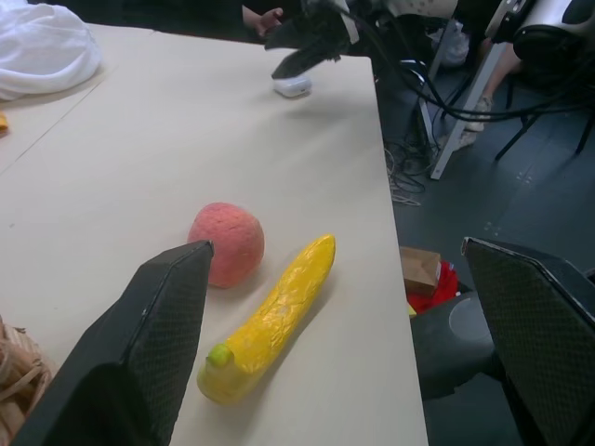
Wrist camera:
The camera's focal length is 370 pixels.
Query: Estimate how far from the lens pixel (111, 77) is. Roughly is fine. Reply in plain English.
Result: The depth is 535 mm.
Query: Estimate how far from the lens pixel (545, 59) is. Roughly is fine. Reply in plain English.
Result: The depth is 348 mm.
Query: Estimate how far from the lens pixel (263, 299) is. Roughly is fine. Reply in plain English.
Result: The depth is 283 mm.
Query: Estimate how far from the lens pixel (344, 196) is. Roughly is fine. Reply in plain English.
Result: The depth is 385 mm.
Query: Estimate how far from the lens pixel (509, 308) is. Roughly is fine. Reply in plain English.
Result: The depth is 79 mm.
